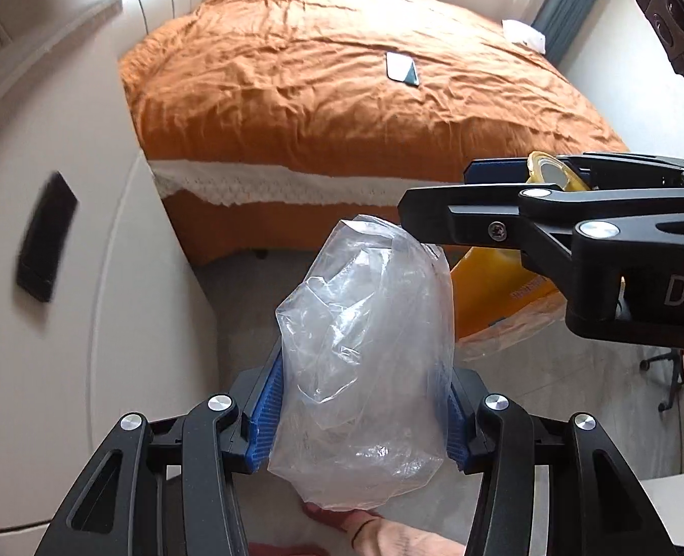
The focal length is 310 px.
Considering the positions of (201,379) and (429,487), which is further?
(429,487)

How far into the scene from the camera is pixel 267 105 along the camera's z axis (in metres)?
0.46

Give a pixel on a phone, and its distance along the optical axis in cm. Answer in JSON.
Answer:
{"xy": [402, 69], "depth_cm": 63.7}

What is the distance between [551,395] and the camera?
0.86 metres

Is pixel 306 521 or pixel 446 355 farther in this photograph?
pixel 306 521

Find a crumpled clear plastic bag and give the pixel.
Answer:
(364, 361)

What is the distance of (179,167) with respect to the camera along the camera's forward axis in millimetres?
453

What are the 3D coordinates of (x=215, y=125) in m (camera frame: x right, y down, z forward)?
(-0.211, -0.248, 0.441)

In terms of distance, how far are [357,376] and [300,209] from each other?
1.839ft

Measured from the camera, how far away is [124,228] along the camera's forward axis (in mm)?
236

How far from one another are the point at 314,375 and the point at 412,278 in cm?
4.3

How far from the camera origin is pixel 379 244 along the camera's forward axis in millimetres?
103

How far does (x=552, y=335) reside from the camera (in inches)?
38.17

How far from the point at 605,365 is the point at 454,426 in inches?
57.37

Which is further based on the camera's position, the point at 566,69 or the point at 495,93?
the point at 566,69

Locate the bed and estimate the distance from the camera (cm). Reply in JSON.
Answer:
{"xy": [354, 83], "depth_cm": 55.6}

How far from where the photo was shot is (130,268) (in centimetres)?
25.1

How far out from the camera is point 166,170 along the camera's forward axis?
448mm

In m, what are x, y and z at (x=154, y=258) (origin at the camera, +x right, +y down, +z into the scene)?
(-0.220, -0.021, 0.318)

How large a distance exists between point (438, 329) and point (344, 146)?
48.6 cm
